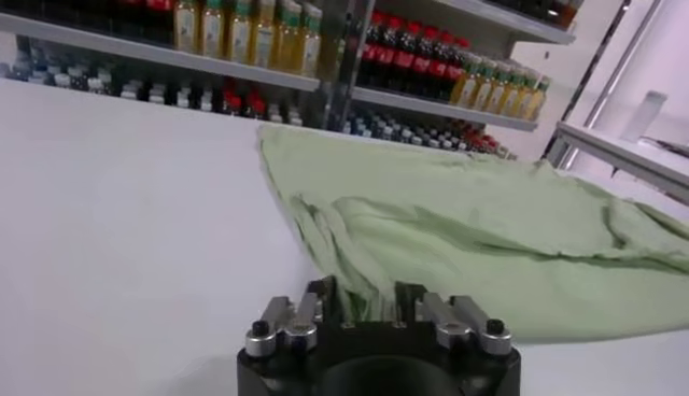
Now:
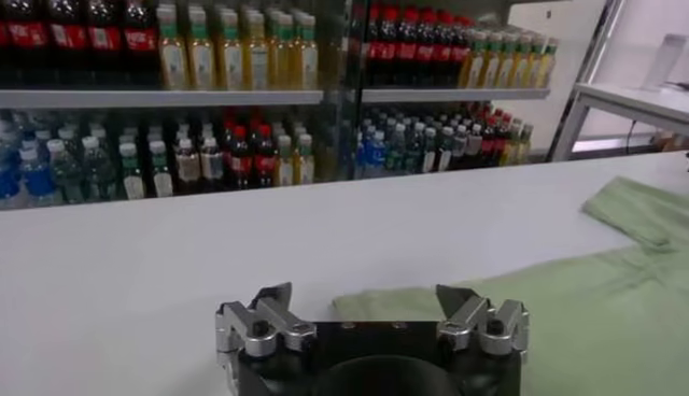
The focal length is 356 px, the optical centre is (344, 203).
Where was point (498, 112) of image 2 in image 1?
[487, 137]
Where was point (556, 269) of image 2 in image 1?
[438, 210]
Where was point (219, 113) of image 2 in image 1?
[220, 85]
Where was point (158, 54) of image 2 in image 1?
[172, 15]
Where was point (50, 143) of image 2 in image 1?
[57, 76]
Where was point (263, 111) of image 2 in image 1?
[262, 92]
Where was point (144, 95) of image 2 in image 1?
[153, 49]
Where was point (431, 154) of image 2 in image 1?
hidden
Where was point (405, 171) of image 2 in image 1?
hidden
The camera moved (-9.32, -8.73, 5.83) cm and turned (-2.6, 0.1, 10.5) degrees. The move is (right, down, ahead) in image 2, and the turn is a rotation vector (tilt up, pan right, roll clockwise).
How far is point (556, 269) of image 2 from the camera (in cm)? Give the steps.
Same point in image 1: (438, 210)
Lens distortion: small
Corrected for the turn = (438, 210) rotated by (2.6, -0.1, -10.5) degrees = (436, 177)
Disparity in x = 436 - 556 = -120 px
Pixels from centre = 436 - 344 = 92 px
Depth = (focal length · move right - pixels from centre · move ahead) / disparity = (356 · (-9.32) - 92 · 5.83) / (-120) = (-3317.92 - 536.36) / (-120) = -3854.28 / (-120) = 32.1 cm
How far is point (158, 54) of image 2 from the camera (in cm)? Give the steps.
Same point in image 1: (172, 15)
Lens distortion: small
Corrected for the turn = (172, 15) rotated by (2.6, -0.1, -10.5) degrees = (134, 30)
Disparity in x = 134 - 158 = -24 px
Pixels from centre = 134 - 344 = -210 px
Depth = (focal length · move right - pixels from centre · move ahead) / disparity = (356 · (-9.32) - (-210) · 5.83) / (-24) = (-3317.92 - (-1224.3)) / (-24) = -2093.62 / (-24) = 87.2 cm
